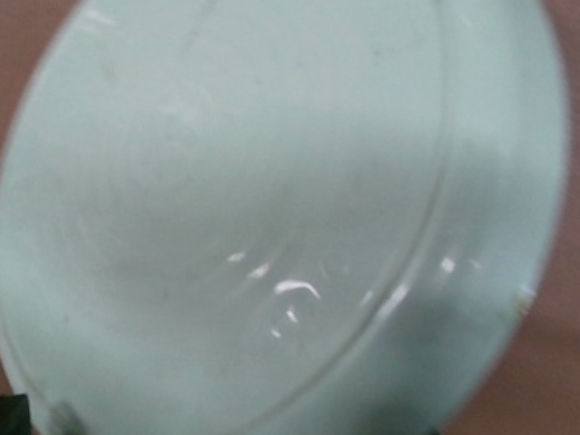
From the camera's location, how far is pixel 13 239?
170mm

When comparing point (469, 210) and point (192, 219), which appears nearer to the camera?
point (469, 210)

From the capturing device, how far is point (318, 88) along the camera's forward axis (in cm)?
13.5

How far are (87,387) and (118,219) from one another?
0.04 m

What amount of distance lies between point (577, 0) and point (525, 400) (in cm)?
12.9

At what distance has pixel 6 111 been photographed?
236 millimetres

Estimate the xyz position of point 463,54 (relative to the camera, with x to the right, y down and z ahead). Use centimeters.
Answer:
(3.6, -3.4, 12.4)

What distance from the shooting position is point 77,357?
0.497ft

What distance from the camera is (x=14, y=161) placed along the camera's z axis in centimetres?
17.6

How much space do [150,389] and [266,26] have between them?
3.57 inches

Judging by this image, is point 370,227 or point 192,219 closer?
point 370,227

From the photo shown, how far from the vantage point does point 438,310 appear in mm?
119

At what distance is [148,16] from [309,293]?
91 millimetres

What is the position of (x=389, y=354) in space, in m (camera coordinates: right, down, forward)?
(0.019, 0.026, 0.119)

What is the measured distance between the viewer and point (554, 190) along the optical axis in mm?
130

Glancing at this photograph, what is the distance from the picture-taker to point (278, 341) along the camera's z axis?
128 mm

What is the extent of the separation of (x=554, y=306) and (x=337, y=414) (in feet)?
0.36

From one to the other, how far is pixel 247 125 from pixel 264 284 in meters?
0.04

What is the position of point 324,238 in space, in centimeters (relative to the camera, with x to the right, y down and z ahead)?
(0.7, 0.4, 12.8)

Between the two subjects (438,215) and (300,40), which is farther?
(300,40)

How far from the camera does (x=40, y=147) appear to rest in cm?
17.2
